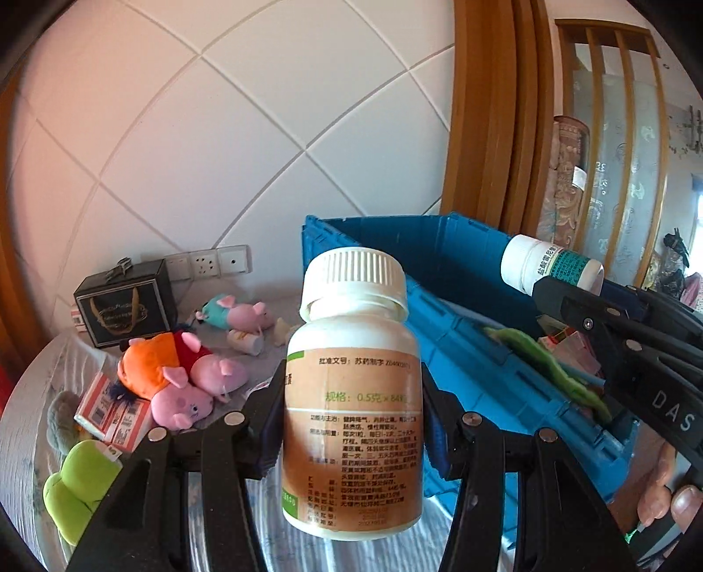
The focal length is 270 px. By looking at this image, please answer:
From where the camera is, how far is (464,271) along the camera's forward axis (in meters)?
0.619

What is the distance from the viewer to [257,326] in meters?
0.594

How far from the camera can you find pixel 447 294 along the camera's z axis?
675mm

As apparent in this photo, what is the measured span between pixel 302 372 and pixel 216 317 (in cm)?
58.9

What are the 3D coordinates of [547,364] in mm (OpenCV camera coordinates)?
(174, 59, 186)

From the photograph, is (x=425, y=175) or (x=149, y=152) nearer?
(x=149, y=152)

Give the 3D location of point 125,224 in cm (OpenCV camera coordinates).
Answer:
(-60.2, -19.8, 51.6)

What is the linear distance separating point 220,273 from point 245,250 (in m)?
0.099

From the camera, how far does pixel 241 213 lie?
645 millimetres

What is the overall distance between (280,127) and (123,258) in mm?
539

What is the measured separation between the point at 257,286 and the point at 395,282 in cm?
71.3

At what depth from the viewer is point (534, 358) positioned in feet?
0.645

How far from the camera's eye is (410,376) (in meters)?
0.091

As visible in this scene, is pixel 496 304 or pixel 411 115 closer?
pixel 496 304

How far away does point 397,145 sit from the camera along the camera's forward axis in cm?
69.9

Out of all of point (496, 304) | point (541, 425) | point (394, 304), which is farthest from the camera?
point (496, 304)

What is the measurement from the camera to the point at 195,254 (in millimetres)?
638

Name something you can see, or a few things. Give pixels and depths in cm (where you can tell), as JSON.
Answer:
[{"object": "small cup", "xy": [246, 341], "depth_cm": 55.7}, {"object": "large white pill bottle", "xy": [353, 396], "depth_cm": 8.1}, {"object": "red-and-white box", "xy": [110, 414]}, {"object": "black gift box", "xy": [125, 303], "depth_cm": 48.9}, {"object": "blue crate", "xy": [444, 263], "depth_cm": 67.0}, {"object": "small bottle", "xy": [548, 266], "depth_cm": 10.0}]
